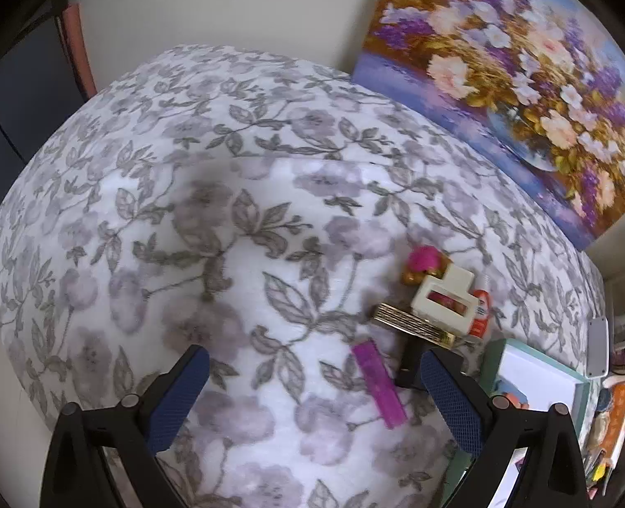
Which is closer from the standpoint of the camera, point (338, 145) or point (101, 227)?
point (101, 227)

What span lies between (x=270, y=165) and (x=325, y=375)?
0.680 ft

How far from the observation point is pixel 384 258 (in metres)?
0.235

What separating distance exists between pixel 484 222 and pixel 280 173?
0.260m

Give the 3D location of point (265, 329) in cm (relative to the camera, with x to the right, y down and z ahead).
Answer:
(-3.8, 6.0, 19.5)

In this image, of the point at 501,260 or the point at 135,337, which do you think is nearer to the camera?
the point at 135,337

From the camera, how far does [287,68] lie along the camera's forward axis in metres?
0.370

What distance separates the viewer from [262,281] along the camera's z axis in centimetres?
21.1

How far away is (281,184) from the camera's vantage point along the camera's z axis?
0.254 metres

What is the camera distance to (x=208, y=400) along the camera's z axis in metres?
0.164

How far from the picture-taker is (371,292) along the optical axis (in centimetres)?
22.0

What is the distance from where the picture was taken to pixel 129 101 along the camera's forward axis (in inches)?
12.00

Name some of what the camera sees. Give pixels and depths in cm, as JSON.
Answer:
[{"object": "gold box", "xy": [414, 324], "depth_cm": 19.2}, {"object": "black block", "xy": [410, 366], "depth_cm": 17.7}, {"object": "purple stick", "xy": [379, 388], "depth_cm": 17.4}, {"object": "cream box", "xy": [443, 298], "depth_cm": 18.4}]

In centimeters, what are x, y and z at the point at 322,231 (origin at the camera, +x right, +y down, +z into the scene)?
(1.0, -2.1, 23.8)

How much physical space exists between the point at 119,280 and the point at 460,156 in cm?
47.0

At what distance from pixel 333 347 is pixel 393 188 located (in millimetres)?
183

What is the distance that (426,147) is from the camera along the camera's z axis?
1.044ft

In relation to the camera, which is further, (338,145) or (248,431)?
(338,145)
